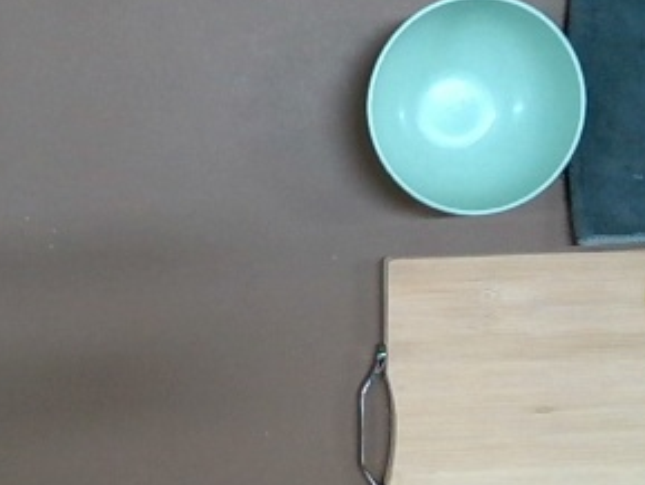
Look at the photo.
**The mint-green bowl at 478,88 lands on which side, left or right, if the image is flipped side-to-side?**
left

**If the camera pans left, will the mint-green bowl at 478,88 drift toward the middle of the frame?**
no

